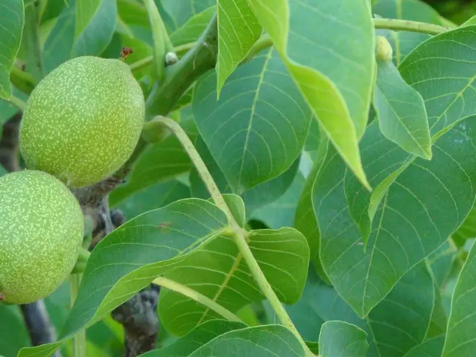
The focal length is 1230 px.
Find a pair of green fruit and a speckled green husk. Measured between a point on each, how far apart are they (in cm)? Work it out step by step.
Pair of green fruit: at (56, 163), depth: about 43.5 cm
Speckled green husk: at (24, 236), depth: about 40.4 cm
Difference in the image plane: about 2.5 cm
Depth difference = 43.5 - 40.4 = 3.1 cm
Total distance = sqrt(difference in the image plane^2 + depth difference^2) = sqrt(2.5^2 + 3.1^2) = 4.0 cm
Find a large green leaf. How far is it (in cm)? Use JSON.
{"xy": [138, 260], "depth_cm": 41.2}
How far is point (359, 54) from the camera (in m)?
0.313
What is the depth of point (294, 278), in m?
0.434
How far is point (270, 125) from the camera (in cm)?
47.8
